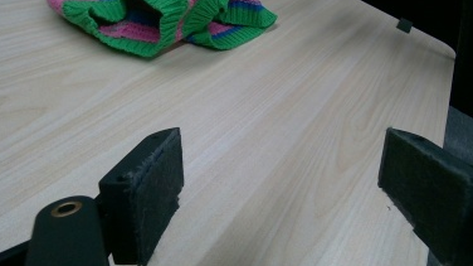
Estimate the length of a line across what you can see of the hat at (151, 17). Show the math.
Actual span ~ 19.8 cm
Edge pixels: (62, 17), (276, 17)
Span in the image = 276 - 62 = 214 px
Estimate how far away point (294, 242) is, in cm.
15.1
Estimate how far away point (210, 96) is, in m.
0.210
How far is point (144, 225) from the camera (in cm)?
6.9
